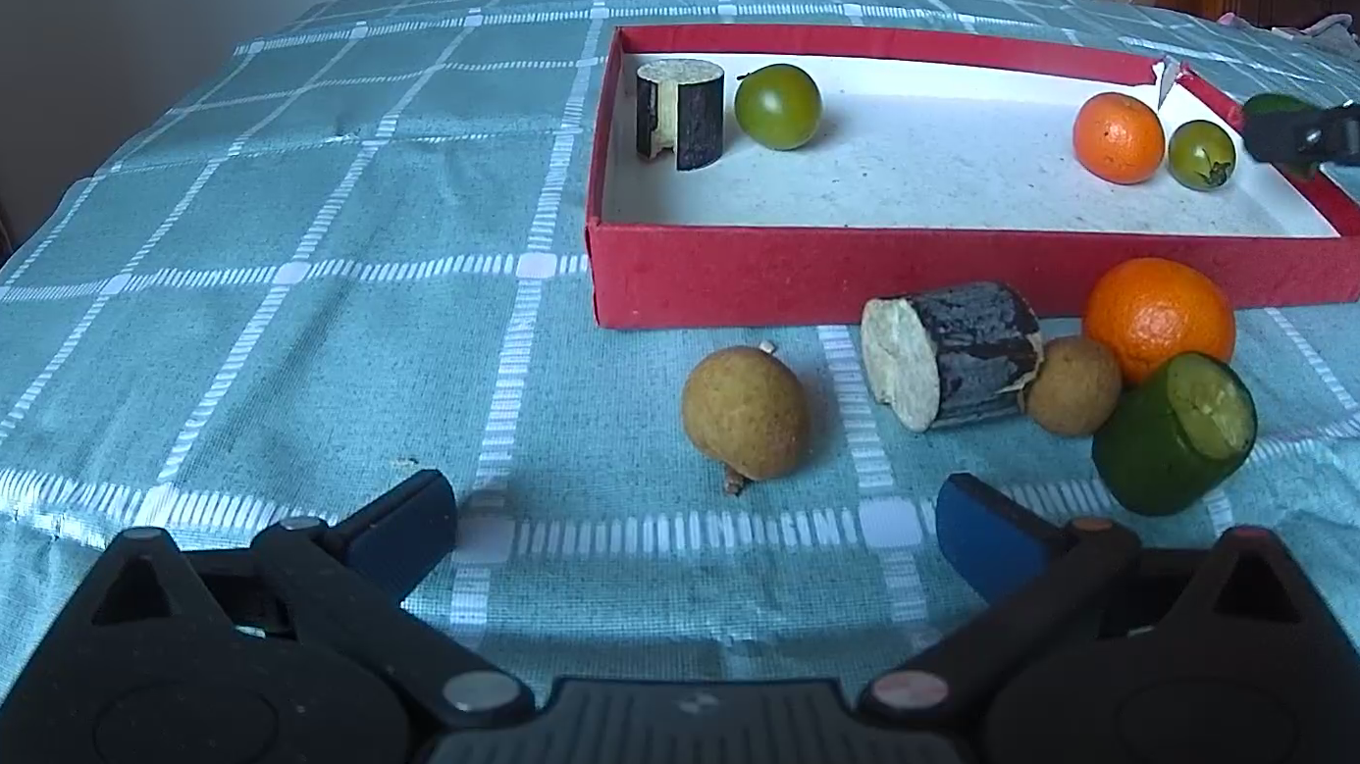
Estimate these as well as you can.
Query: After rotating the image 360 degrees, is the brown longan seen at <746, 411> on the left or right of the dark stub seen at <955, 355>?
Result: Left
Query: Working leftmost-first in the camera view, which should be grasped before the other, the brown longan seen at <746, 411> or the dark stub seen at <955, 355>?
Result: The brown longan
